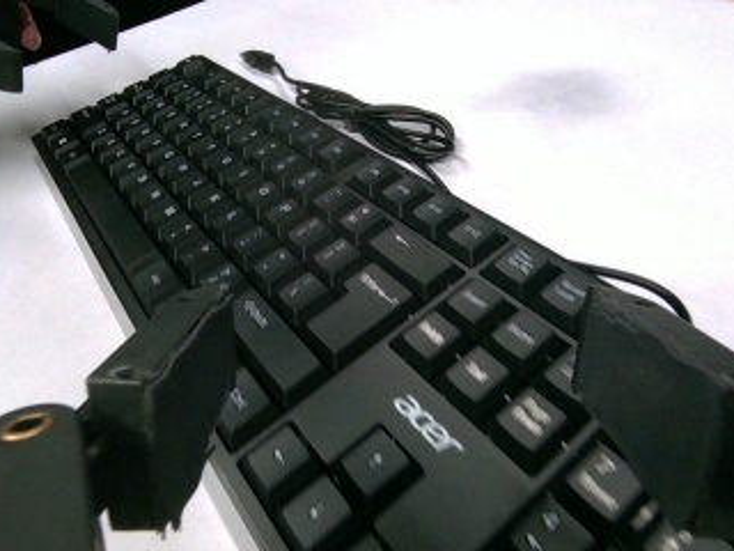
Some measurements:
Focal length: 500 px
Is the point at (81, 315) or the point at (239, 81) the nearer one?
The point at (81, 315).
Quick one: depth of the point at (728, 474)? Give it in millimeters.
64 millimetres.
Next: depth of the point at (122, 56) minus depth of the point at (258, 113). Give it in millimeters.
152 millimetres.
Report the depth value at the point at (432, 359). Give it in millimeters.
149 millimetres.
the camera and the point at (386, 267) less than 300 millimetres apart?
Yes.
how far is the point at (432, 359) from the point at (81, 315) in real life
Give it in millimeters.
158 millimetres.
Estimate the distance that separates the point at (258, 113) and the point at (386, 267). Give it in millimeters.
148 millimetres.
